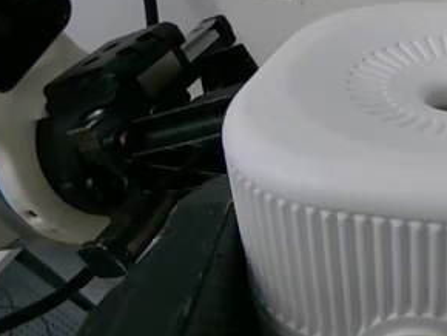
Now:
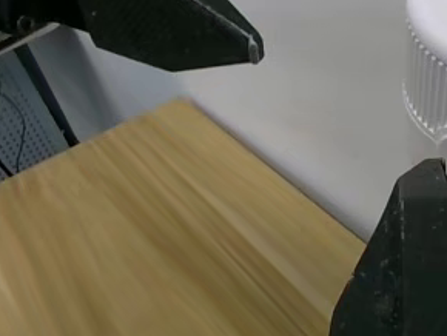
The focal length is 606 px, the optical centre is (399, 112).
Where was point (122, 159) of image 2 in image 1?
hidden
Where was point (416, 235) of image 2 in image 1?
on the gripper
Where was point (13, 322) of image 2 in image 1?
out of view
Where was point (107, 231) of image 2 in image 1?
out of view
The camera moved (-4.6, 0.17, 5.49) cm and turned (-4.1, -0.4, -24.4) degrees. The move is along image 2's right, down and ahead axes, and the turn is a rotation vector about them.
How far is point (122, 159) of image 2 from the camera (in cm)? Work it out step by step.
Same point in image 1: hidden, so can't triangulate
Estimated depth ≈ 51.6 cm
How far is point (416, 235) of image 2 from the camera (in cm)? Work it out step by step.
Same point in image 1: it moves with the camera, so can't triangulate
Estimated depth ≈ 7.1 cm
